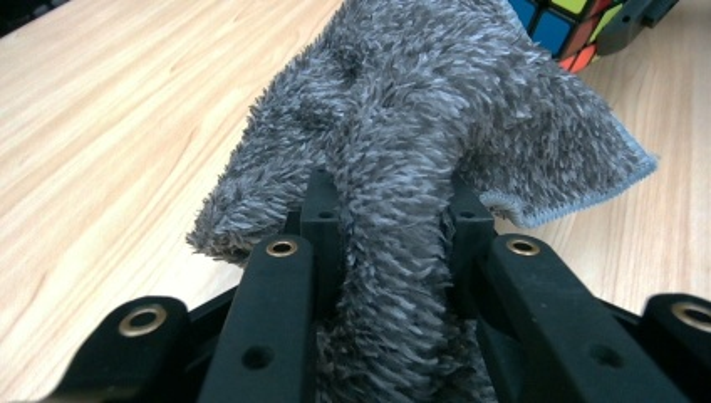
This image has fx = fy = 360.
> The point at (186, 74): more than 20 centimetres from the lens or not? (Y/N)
Y
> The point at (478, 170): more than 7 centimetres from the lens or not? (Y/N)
Y
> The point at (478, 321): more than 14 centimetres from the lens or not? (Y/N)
N
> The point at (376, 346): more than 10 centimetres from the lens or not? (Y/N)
N
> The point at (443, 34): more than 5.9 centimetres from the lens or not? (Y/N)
Y
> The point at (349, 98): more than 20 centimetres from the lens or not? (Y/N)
N
